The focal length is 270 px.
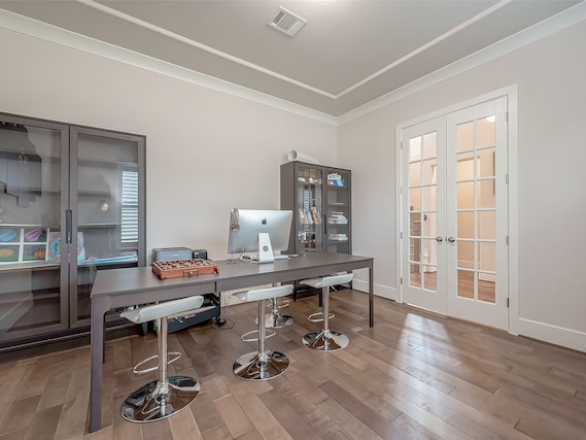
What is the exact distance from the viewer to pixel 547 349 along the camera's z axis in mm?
2252

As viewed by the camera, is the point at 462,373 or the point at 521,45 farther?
the point at 521,45

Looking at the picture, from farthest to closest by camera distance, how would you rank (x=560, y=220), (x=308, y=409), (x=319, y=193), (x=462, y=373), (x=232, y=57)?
1. (x=319, y=193)
2. (x=232, y=57)
3. (x=560, y=220)
4. (x=462, y=373)
5. (x=308, y=409)

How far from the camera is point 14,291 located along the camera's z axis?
8.01 feet

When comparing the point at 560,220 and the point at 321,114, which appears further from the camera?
the point at 321,114

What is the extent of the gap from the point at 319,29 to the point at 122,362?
337 centimetres

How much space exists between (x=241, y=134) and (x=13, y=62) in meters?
2.19

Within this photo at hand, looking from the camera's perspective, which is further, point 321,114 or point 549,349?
point 321,114

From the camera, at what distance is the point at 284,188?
159 inches

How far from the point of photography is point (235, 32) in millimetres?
2629

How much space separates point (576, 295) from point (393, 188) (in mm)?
2128

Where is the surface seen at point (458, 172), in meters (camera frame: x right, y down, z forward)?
(1.90, -0.54, 3.01)

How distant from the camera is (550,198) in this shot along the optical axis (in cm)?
236

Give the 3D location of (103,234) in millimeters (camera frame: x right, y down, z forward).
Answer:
(-1881, 143, 2793)

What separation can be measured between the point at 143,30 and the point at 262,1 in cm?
122

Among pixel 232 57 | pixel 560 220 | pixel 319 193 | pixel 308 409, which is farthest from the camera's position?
pixel 319 193

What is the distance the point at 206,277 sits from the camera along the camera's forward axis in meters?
1.87

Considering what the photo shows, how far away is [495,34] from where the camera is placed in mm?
2533

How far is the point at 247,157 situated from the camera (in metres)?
3.83

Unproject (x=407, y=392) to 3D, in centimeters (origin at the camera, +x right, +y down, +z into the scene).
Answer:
(76, 113, 175)

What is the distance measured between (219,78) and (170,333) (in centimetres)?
303

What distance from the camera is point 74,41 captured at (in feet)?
9.01

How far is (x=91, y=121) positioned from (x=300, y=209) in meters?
2.59
